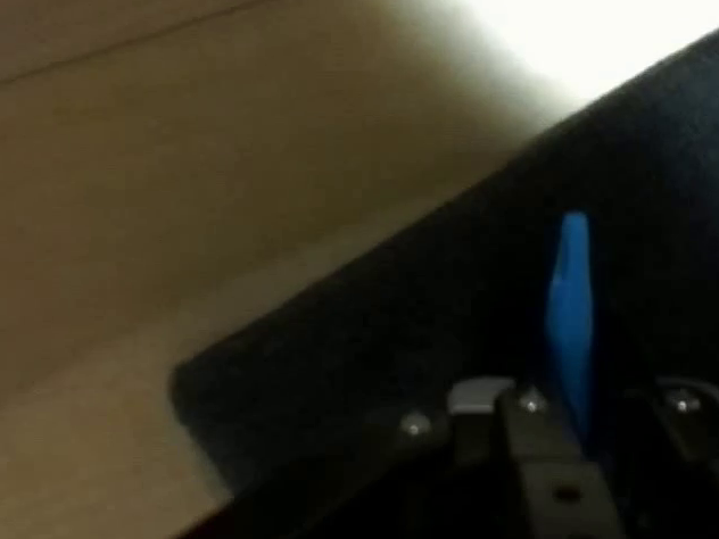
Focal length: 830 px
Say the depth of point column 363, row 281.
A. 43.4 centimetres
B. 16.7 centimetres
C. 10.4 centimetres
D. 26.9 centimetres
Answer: B
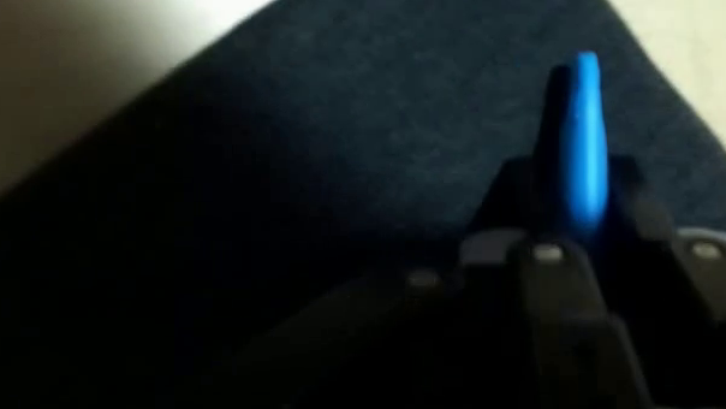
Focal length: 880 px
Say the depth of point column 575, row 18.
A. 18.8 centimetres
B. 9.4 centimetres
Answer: A
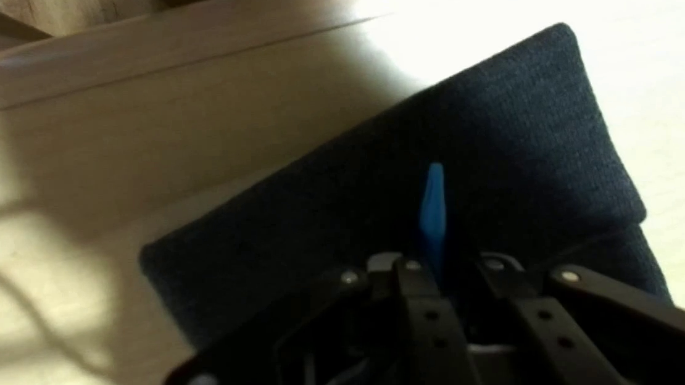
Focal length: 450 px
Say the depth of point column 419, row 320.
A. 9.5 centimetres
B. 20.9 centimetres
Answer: A
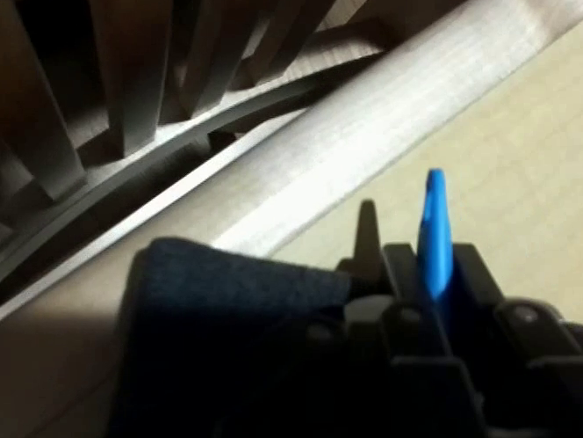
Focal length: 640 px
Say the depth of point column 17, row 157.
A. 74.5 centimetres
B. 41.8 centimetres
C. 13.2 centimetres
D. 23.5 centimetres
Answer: D
